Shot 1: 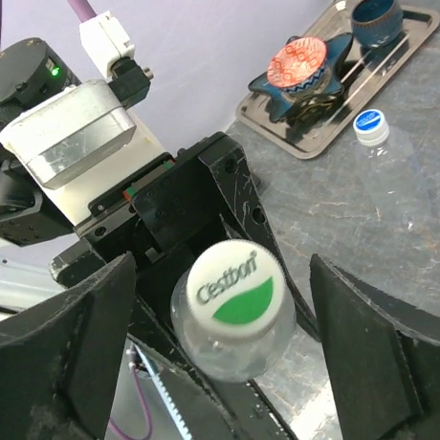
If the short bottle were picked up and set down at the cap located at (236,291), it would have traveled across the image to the left.
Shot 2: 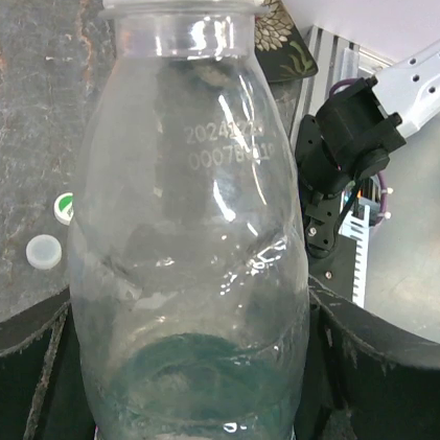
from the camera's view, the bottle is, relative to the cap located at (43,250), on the right.
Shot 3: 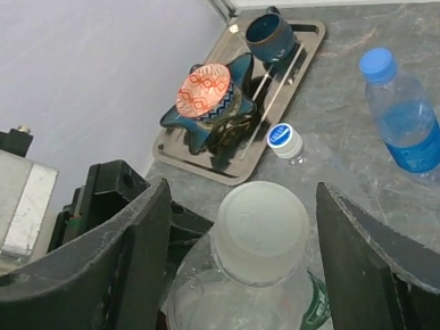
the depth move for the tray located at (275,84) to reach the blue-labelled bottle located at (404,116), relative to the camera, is closer
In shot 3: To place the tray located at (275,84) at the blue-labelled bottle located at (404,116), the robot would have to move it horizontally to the right in the image.
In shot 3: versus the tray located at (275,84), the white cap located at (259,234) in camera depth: closer
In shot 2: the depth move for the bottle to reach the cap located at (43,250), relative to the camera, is farther
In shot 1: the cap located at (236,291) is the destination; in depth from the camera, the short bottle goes closer
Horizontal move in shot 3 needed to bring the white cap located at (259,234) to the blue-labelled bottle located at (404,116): right.
